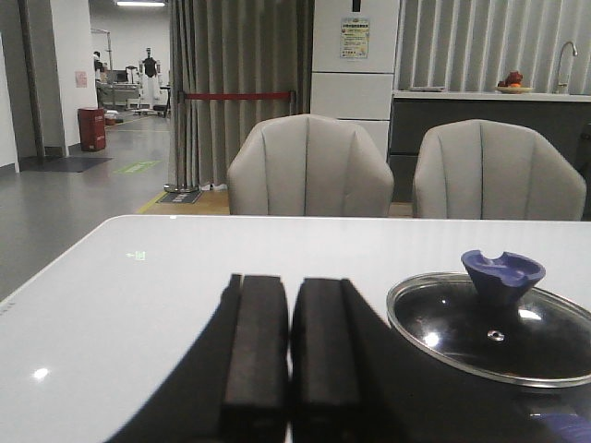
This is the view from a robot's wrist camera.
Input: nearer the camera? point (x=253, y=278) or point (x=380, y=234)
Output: point (x=253, y=278)
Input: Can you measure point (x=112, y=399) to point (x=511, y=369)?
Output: 12.7 inches
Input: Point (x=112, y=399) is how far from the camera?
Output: 15.7 inches
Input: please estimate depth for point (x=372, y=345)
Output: 3.4 inches
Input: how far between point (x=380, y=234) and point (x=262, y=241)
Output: 8.6 inches
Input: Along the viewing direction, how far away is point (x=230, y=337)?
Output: 3.5 inches
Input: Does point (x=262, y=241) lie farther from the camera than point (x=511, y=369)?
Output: yes
